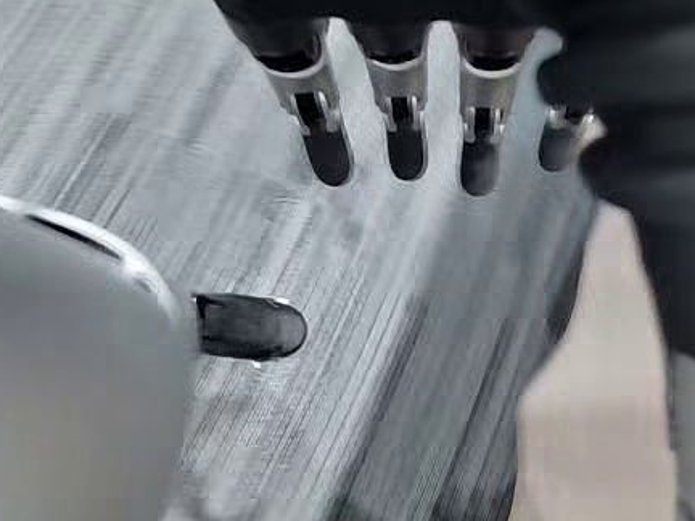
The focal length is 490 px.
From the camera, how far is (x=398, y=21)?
9.1cm

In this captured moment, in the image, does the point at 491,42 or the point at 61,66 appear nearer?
the point at 491,42

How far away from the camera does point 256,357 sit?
583mm

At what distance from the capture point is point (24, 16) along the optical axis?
0.74 m

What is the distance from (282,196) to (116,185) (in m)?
0.21

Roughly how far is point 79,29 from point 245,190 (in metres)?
0.32

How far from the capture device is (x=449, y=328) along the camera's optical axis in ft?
1.98

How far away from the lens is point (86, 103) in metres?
0.71

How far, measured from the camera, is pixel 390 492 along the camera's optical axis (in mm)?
567

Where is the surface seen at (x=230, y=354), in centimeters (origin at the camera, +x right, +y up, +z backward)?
(-11.4, -9.5, -51.1)

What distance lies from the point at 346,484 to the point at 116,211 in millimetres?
440

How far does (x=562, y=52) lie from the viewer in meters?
0.06

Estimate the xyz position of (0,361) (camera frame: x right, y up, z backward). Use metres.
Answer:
(-0.086, -0.026, -0.139)

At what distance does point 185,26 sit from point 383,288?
1.450 feet

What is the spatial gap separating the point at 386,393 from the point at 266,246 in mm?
239

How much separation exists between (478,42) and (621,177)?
0.269 feet

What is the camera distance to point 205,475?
23.04 inches

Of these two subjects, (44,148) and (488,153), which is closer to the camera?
(488,153)

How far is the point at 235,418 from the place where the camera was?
596 mm

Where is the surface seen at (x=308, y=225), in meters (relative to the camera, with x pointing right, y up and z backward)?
(-0.048, 0.044, -0.643)

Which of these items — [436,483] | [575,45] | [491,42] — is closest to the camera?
[575,45]

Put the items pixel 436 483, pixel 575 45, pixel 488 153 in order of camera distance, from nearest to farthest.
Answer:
pixel 575 45, pixel 488 153, pixel 436 483

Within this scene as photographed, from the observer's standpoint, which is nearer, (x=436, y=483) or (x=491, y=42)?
(x=491, y=42)
